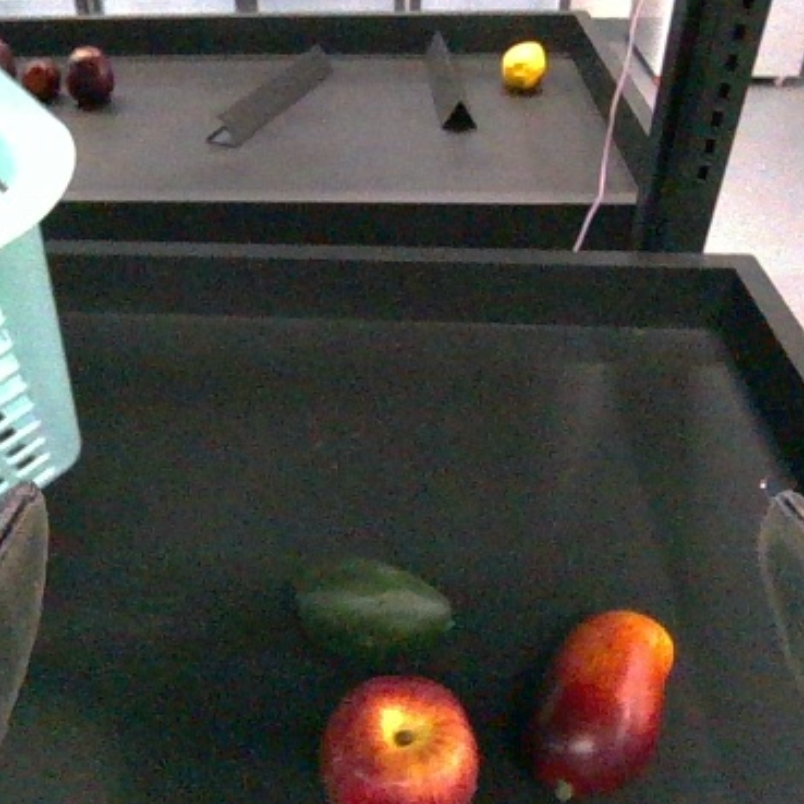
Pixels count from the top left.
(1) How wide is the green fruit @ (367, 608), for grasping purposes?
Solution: 6cm
